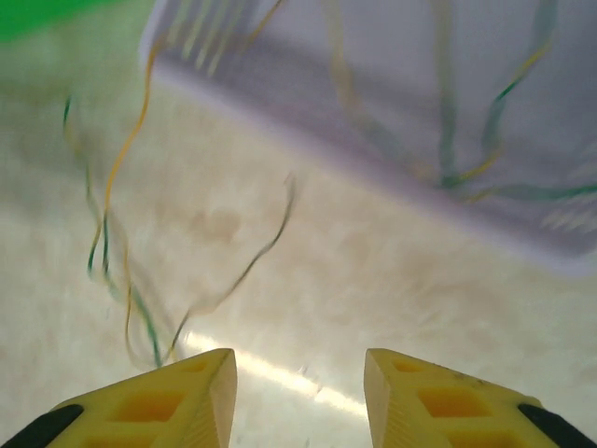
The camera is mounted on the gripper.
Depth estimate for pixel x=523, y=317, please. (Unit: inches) about 9.1 inches
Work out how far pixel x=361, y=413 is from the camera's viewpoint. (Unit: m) about 0.259 meters
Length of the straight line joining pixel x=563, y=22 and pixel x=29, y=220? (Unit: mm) about 433 millimeters
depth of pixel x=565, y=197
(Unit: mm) about 223 millimeters
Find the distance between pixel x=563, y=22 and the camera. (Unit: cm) about 21.9 centimeters
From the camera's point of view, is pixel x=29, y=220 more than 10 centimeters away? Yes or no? yes
